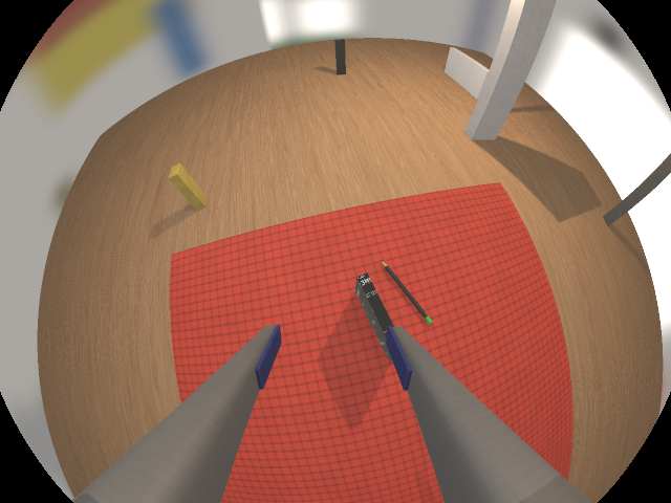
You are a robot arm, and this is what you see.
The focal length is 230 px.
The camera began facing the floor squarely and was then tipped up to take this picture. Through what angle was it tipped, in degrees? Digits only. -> 23
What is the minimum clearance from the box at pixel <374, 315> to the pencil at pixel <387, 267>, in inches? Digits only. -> 2
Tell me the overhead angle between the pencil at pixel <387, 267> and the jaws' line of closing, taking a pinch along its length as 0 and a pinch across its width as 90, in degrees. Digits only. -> 55
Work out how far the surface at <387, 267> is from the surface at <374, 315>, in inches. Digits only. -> 5
